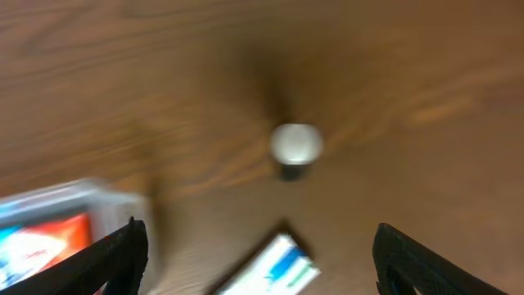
To line the gripper up with the white cap, it needs to move 2.7 cm to the right.
The scene depth at the white cap is 20.0 cm.
